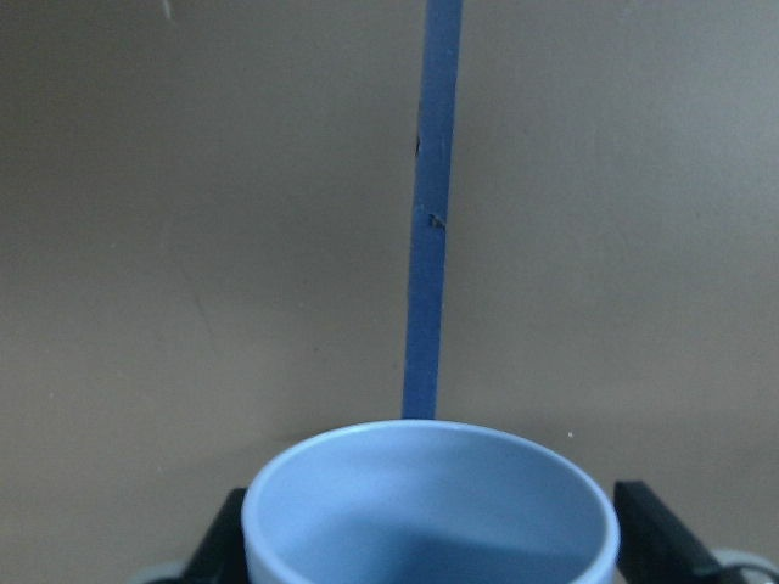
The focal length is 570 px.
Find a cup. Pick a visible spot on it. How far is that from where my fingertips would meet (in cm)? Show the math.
Where the fingertips would meet: pixel (434, 497), depth ≈ 16.0 cm
Cup: pixel (409, 501), depth ≈ 14.9 cm
Forward = object depth − fingertip depth = 14.9 − 16.0 = -1.1 cm
Right of the fingertips ≈ -0.7 cm
Down from the fingertips ≈ -0.3 cm
Straight-line distance = √(forward² + right² + down²) = √((-1.1)² + (-0.7)² + (-0.3)²) = 1.3 cm
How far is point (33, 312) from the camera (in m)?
0.156
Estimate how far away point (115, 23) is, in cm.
15.3
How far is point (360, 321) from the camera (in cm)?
16.6
